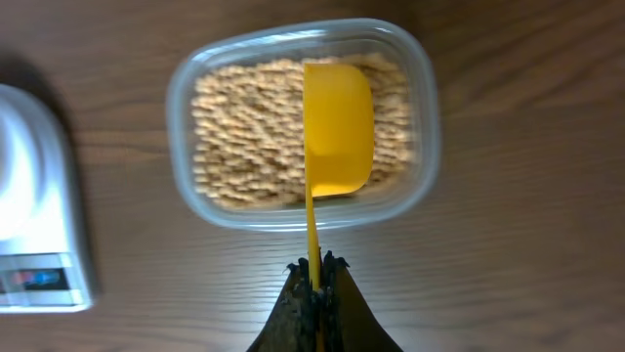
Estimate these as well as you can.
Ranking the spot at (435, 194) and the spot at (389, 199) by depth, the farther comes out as the spot at (435, 194).
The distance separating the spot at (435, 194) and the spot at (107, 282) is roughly 315 mm.
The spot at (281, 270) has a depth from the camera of 274 mm.
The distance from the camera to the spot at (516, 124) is 233 mm.
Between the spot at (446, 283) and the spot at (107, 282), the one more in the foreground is the spot at (446, 283).
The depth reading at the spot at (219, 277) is 286 mm.
